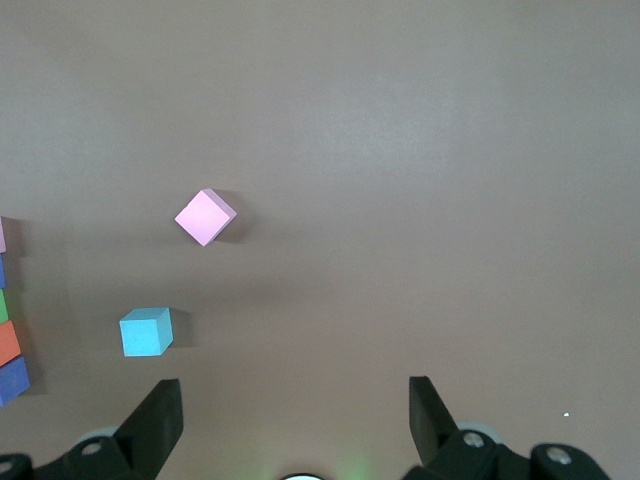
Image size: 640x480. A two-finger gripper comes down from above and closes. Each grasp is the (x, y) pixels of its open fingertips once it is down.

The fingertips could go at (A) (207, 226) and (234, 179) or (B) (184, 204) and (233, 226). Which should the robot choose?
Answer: B

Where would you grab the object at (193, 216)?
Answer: [[189, 198], [227, 234]]

